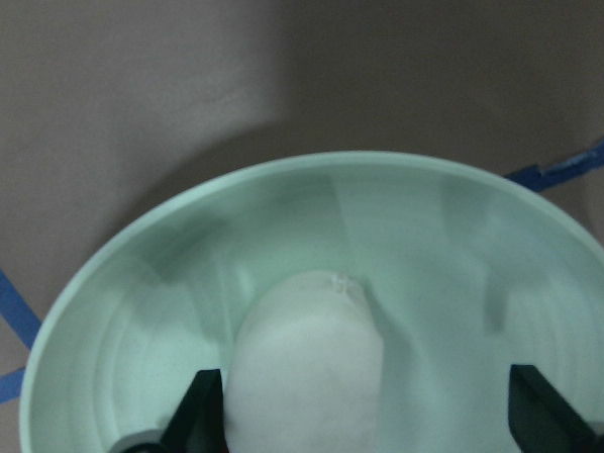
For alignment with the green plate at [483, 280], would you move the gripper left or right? right
